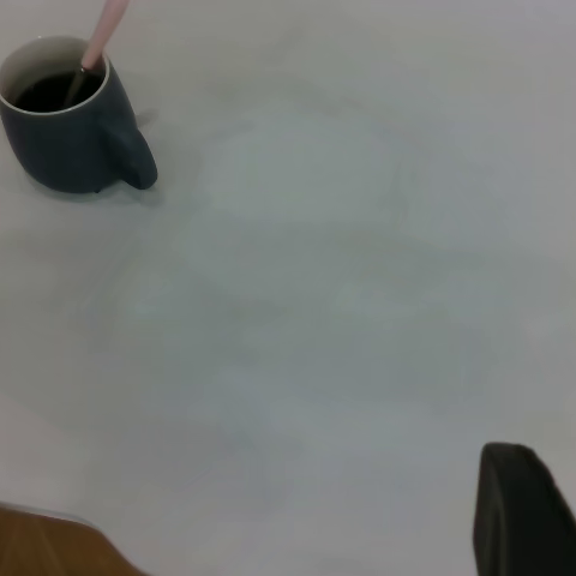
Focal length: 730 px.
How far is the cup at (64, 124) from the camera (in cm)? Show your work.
True size: about 9.0 cm
Edge pixels: (12, 147), (127, 98)
Apparent size = sqrt((127 - 12)^2 + (147 - 98)^2) = 125 px
Distance = focal length * true size / apparent size = 730 * 9.0 / 125 = 52.6 cm
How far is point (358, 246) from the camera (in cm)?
56.4
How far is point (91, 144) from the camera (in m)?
0.531
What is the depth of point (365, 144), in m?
0.617
